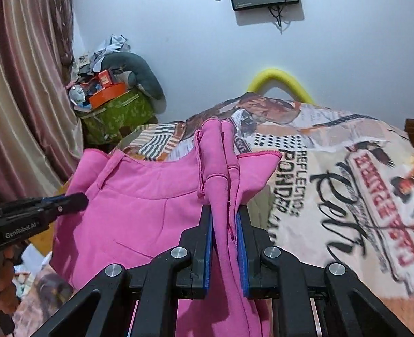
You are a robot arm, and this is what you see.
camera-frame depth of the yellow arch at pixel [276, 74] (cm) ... 117.0
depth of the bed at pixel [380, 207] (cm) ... 27.9
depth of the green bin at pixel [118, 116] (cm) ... 137.2
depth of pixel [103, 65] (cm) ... 134.2
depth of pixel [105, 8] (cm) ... 126.7
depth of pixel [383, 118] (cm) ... 103.4
